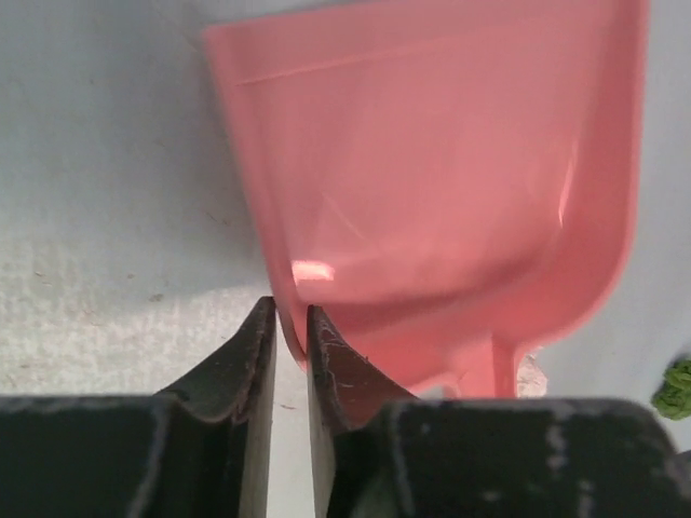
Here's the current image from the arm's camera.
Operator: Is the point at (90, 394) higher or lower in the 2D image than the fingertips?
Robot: lower
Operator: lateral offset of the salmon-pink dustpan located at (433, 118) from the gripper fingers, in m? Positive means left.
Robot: -0.049
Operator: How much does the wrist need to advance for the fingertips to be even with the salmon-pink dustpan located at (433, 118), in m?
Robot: 0.059
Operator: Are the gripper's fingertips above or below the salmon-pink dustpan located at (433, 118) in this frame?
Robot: below
